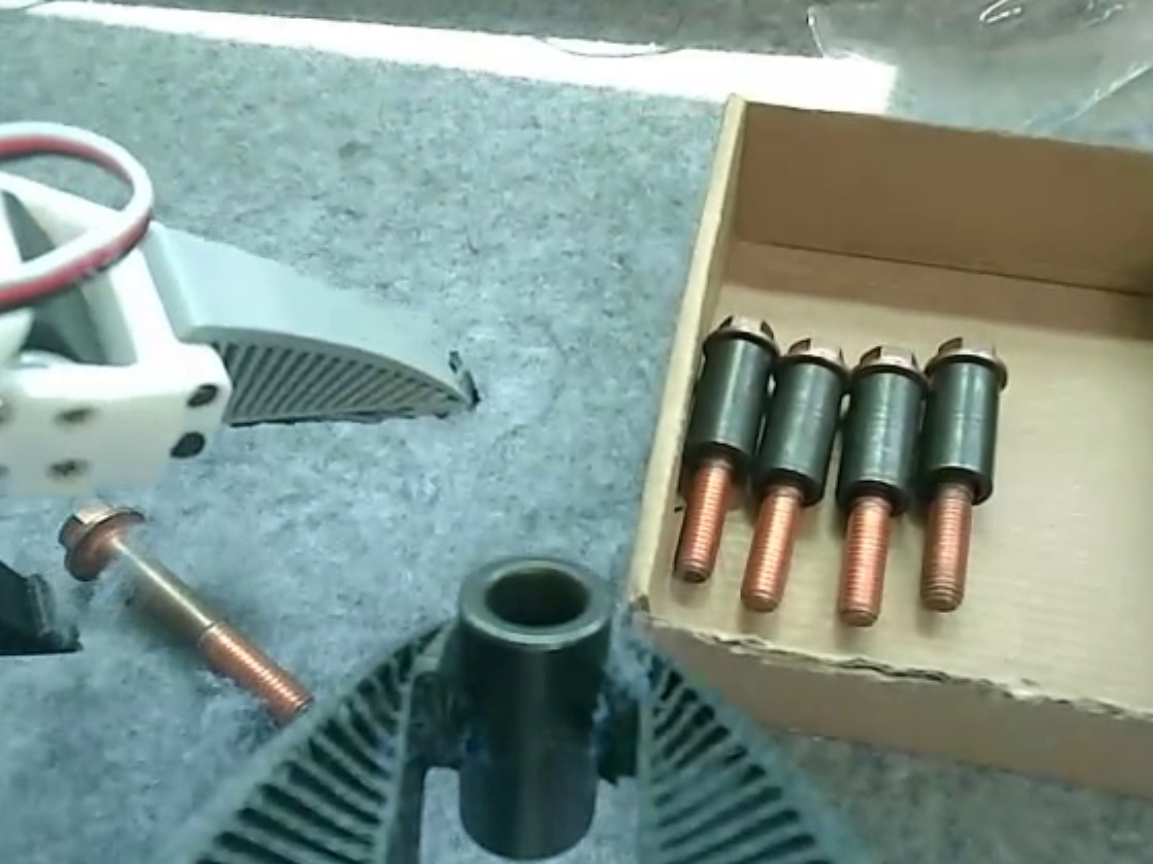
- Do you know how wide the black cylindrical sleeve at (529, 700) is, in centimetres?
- 1.7 cm
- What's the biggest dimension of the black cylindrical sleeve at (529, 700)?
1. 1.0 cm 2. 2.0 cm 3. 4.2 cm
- 3. 4.2 cm
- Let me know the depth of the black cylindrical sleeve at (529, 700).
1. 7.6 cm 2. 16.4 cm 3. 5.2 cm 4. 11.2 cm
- 4. 11.2 cm
